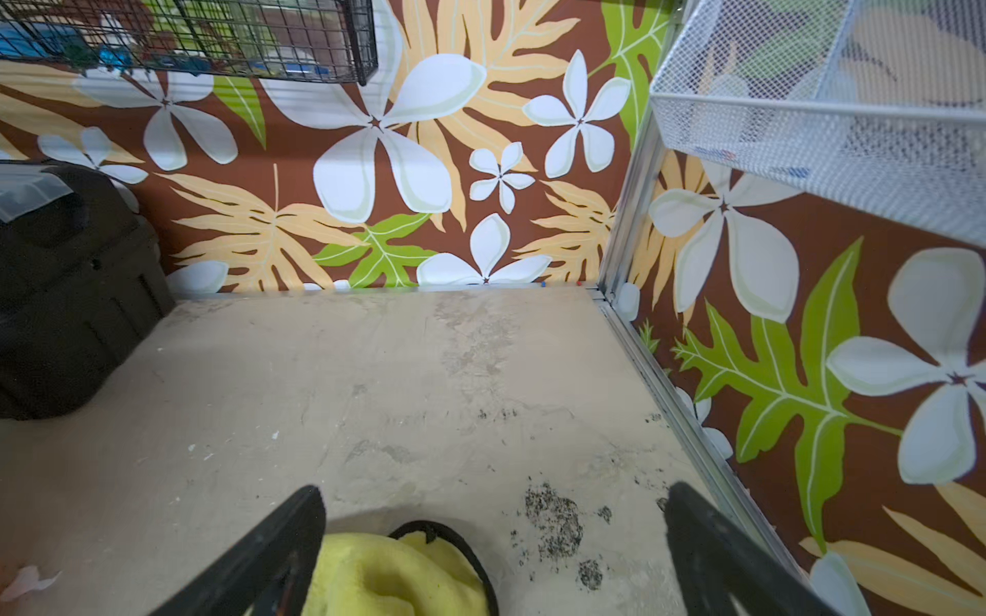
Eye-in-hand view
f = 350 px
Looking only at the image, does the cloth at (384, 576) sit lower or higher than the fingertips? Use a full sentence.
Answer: In the image, the cloth at (384, 576) appears lower than the fingertips.
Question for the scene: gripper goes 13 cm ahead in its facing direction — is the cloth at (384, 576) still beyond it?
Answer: No
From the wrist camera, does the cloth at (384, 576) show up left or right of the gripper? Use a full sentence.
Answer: Horizontally, the cloth at (384, 576) is offset from the gripper to the left.
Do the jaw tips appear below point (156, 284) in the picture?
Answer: Yes.
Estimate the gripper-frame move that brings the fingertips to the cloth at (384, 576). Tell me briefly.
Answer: It's 6.7 cm left, 14.9 cm down and 6.0 cm forward.
